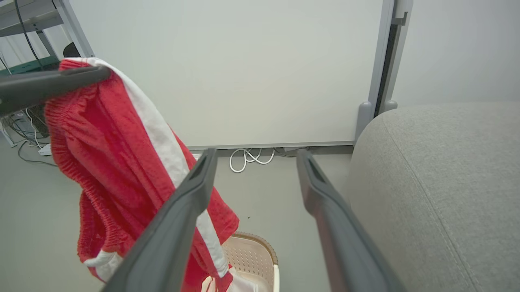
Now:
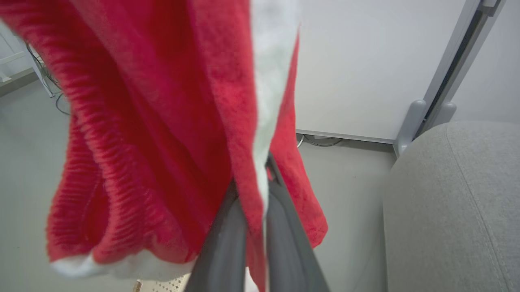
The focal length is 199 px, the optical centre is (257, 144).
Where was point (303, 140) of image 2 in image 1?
[274, 154]
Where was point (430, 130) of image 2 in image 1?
[372, 121]
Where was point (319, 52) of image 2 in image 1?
[272, 71]
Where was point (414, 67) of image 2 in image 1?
[354, 74]
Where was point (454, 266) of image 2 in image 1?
[402, 222]
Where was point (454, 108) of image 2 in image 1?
[395, 104]
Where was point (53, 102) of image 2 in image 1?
[15, 151]
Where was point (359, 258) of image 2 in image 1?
hidden
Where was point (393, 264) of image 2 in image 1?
hidden
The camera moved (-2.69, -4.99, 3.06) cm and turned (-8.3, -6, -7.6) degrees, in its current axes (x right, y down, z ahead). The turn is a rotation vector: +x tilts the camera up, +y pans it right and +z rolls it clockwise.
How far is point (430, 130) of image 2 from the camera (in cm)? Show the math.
Match in image 1: (372, 121)
Lens distortion: too large to triangulate
Depth by eye ~ 37.9 cm
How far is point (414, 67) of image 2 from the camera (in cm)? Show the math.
Match in image 1: (354, 74)
Lens distortion: too large to triangulate
Depth by eye ~ 52.2 cm
